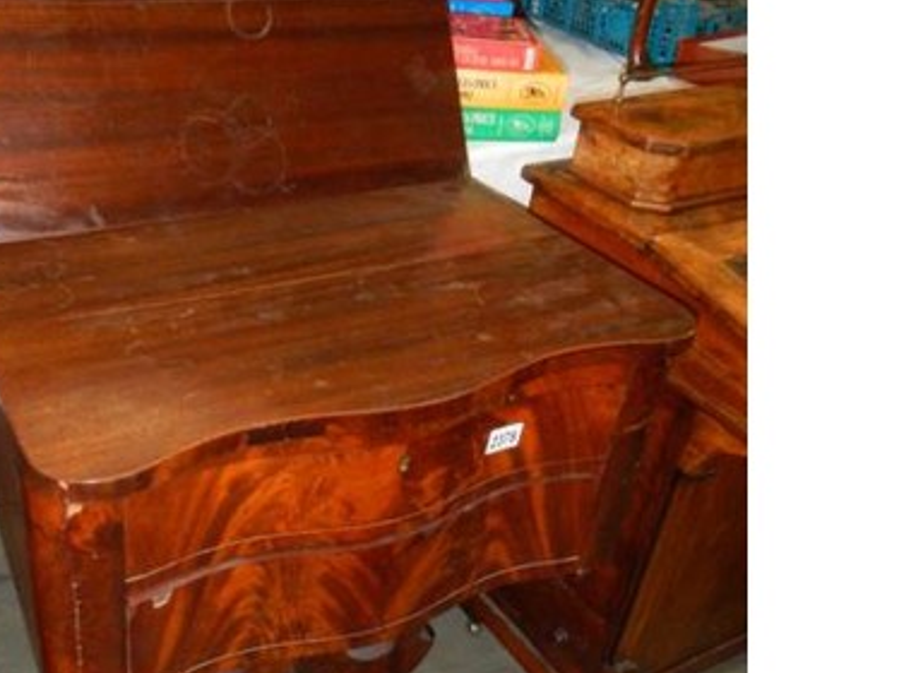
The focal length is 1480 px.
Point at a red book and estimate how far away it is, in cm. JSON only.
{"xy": [493, 42], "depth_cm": 192.6}
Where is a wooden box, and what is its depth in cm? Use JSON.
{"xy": [667, 147], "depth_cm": 171.5}
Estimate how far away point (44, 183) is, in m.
1.53
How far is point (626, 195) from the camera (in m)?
1.76
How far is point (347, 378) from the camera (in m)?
1.37
